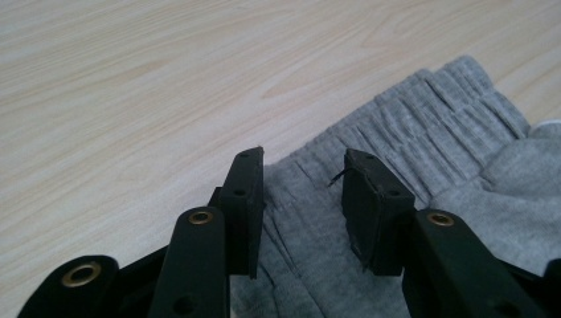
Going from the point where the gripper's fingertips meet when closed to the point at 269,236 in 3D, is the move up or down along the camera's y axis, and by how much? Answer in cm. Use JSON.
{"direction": "down", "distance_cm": 2.2}

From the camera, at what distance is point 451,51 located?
181 millimetres

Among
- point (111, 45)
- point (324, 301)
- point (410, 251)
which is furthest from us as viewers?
point (111, 45)

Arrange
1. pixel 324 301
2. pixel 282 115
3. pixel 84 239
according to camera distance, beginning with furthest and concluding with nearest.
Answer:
1. pixel 282 115
2. pixel 84 239
3. pixel 324 301

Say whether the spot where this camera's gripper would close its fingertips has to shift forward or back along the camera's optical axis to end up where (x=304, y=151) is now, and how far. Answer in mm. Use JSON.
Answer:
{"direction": "forward", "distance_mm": 25}

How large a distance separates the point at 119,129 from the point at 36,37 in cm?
10.1

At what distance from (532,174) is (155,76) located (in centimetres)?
20.2

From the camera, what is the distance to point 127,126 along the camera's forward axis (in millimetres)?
155

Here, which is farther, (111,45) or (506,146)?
(111,45)

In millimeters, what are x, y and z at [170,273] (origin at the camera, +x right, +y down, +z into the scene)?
(-21, 21, 53)

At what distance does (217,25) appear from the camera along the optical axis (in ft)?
0.63

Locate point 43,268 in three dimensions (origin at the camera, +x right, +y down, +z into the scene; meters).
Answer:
(-0.102, 0.047, 0.123)

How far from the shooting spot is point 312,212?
0.12m

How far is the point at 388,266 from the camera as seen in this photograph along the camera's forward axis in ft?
0.26

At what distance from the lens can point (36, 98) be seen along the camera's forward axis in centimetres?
16.3

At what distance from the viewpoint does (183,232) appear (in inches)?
2.57

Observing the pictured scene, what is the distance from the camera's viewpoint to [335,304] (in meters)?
0.10

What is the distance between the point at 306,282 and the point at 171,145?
0.10 meters

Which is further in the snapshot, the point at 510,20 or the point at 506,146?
the point at 510,20

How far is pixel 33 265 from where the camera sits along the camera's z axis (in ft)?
0.40

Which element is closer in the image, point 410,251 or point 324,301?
point 410,251

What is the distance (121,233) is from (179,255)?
0.09 meters

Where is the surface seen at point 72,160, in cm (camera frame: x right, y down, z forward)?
(-10.7, 0.1, 14.6)

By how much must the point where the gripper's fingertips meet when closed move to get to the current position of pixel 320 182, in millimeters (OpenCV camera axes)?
(8, 3, 14)

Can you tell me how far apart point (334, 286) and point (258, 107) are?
0.329 feet

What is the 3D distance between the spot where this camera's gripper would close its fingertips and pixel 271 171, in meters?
0.02

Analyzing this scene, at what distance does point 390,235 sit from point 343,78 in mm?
116
